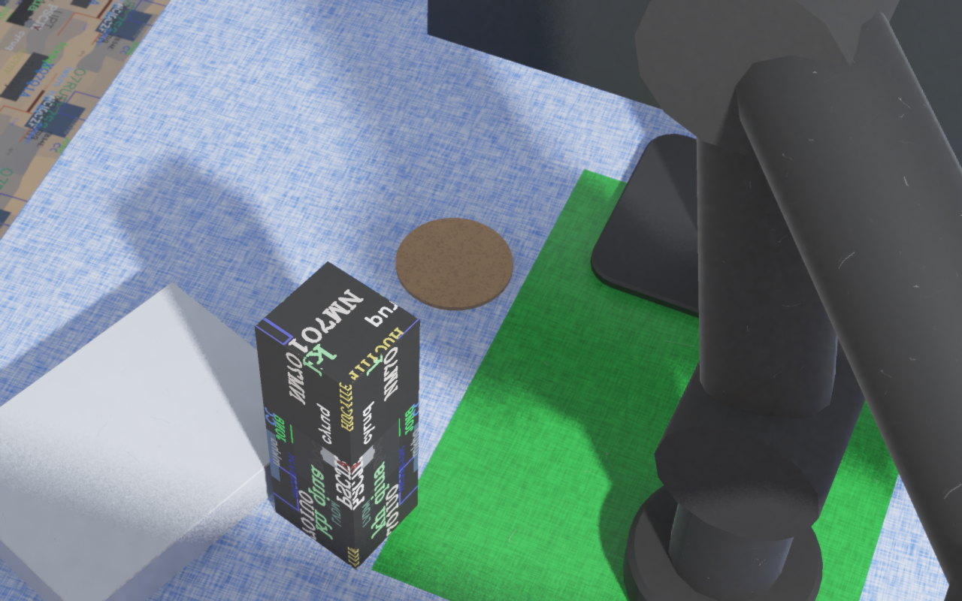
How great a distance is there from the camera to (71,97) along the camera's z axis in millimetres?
2380

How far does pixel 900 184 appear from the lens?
25.64 inches

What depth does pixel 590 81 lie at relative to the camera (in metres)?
1.206

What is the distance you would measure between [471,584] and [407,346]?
19.9cm

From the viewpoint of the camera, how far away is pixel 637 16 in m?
1.143

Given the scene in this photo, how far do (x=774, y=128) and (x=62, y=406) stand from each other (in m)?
0.602

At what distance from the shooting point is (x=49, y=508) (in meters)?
1.059

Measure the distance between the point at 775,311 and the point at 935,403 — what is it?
20.1 centimetres

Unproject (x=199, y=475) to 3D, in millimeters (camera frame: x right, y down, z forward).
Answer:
(-184, 114, 1078)

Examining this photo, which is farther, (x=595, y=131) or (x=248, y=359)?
(x=595, y=131)

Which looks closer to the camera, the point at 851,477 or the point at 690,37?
the point at 690,37

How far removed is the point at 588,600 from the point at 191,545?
259 mm

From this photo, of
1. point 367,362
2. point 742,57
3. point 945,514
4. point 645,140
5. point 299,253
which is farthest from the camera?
point 645,140

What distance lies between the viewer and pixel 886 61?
0.678 meters

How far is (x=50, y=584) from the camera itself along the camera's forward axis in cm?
102.4

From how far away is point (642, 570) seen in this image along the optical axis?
1.047 meters

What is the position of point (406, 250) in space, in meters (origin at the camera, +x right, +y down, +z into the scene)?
(-0.057, -0.038, 1.250)
